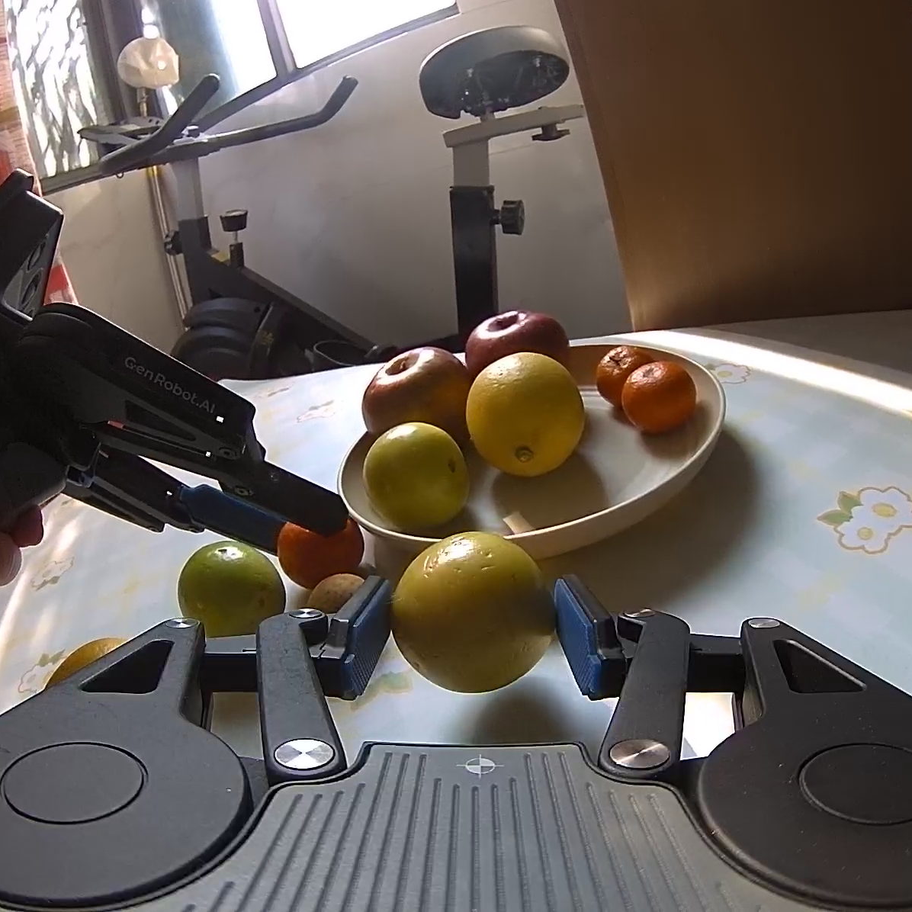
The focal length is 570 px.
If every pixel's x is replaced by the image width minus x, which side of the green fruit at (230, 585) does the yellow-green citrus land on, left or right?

left

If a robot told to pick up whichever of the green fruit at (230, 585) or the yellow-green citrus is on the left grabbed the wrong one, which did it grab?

the yellow-green citrus

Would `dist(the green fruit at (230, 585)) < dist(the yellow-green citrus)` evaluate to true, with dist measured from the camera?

no

